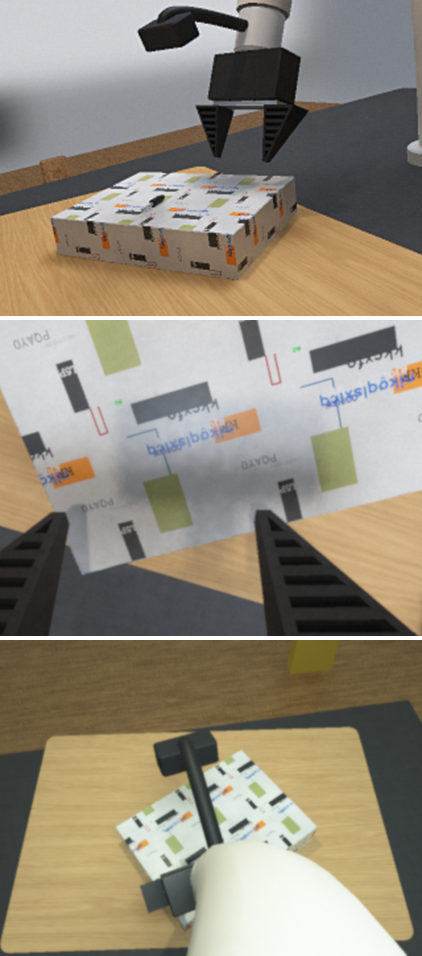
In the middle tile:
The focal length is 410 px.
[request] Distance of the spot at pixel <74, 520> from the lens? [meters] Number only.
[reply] 0.168
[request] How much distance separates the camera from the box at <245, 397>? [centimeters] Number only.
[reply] 15.3
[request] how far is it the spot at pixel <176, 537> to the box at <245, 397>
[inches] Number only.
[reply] 2.5
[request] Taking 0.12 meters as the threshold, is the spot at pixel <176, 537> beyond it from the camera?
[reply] yes
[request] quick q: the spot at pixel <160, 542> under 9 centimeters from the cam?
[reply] no
